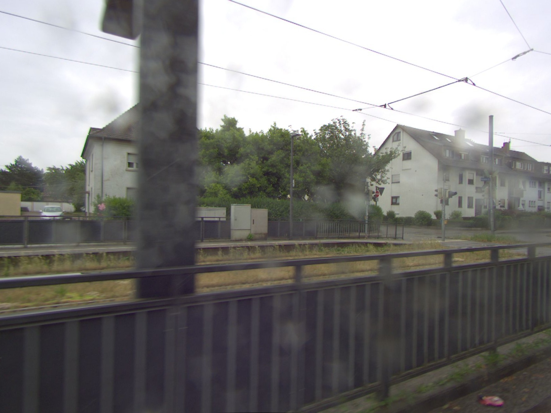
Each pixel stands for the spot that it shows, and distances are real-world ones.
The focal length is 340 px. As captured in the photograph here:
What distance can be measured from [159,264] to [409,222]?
1391 inches

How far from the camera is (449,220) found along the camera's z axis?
36116 millimetres

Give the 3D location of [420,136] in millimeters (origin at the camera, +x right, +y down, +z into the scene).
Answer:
(17983, -8446, 43199)

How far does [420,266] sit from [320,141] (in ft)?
56.9

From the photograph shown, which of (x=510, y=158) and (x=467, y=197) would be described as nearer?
(x=467, y=197)

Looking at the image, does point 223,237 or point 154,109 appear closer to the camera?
point 154,109

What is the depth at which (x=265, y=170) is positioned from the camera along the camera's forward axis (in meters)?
24.0

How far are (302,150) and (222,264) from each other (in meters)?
17.1

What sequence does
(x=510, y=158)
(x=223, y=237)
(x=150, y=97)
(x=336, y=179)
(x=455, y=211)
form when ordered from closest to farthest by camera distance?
(x=150, y=97)
(x=223, y=237)
(x=336, y=179)
(x=455, y=211)
(x=510, y=158)

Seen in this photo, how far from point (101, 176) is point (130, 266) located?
73.5ft

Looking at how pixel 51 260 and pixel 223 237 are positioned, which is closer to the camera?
pixel 51 260

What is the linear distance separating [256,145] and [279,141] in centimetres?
178

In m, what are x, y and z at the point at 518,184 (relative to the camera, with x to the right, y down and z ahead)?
(34.05, -2.92, 49.19)

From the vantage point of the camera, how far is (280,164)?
926 inches

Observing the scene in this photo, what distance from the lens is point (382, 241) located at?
49.1 ft

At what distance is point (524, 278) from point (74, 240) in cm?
1162

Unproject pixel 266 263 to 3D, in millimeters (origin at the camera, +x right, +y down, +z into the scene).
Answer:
(-241, 1405, 8722)

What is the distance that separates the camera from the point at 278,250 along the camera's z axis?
38.0 feet

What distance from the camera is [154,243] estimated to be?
33.2ft

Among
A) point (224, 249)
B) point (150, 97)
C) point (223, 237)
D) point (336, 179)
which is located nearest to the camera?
point (150, 97)

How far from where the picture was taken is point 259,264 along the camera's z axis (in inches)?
334

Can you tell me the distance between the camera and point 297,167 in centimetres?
2359

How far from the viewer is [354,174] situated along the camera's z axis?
2624 centimetres
